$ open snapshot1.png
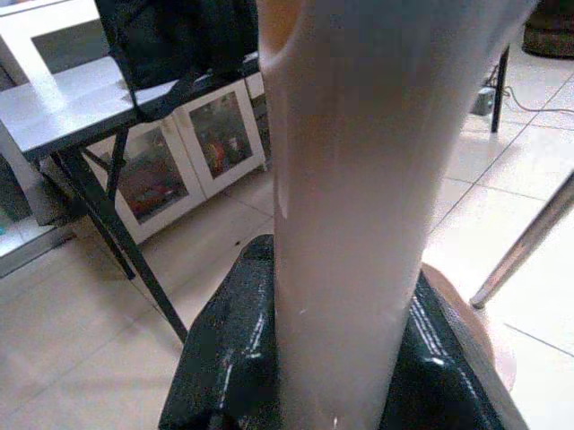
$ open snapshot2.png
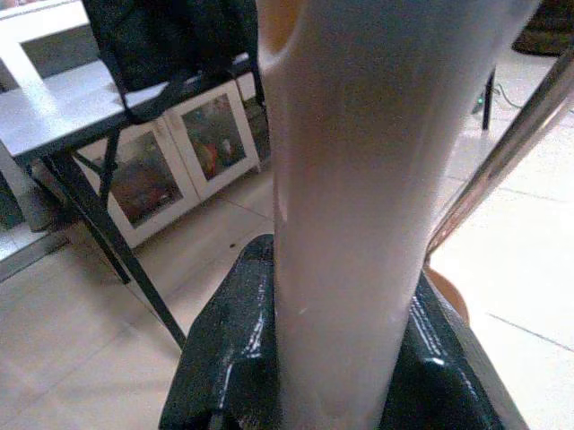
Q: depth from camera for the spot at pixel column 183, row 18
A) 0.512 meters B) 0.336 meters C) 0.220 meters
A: A)
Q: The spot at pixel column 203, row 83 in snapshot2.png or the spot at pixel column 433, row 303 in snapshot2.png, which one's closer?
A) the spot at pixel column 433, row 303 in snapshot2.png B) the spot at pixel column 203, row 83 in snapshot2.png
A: A)
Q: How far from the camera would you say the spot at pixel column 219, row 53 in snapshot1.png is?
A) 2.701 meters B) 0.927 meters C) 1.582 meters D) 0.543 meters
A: D)
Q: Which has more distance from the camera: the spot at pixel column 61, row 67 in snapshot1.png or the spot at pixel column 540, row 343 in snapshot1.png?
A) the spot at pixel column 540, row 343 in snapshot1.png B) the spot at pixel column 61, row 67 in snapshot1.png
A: B)
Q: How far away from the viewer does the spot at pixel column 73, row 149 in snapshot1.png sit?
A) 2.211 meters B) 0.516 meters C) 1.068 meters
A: B)
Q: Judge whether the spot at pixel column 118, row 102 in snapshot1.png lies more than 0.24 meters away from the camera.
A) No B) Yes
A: B)
